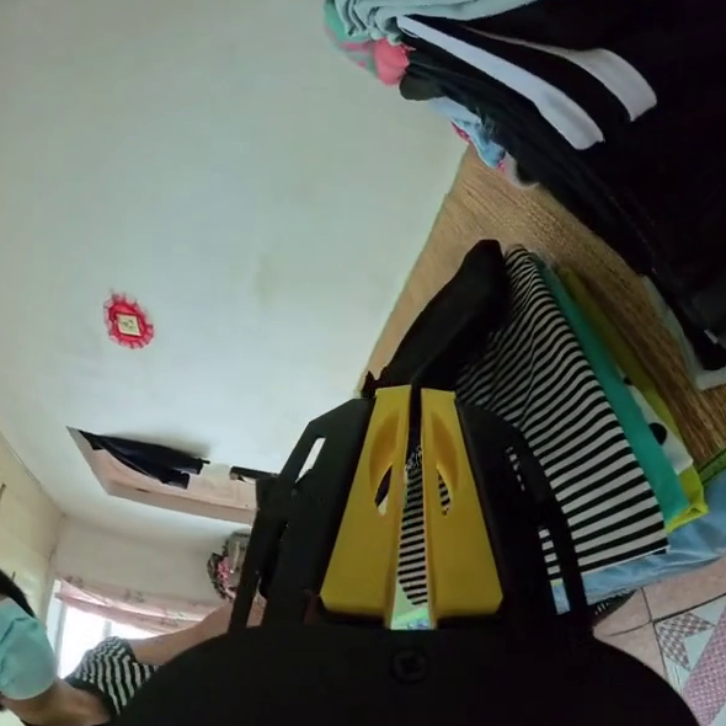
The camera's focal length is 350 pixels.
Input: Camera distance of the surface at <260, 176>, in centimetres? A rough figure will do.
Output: 129 centimetres or so.
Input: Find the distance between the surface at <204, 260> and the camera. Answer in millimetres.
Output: 1540 millimetres from the camera.
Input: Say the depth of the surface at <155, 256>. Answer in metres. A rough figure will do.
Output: 1.51 metres, roughly.
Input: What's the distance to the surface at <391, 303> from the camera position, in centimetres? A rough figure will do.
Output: 170 centimetres or so.
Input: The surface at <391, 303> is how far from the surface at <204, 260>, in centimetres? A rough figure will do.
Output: 92 centimetres
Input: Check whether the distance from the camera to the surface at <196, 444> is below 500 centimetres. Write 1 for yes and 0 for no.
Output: 1
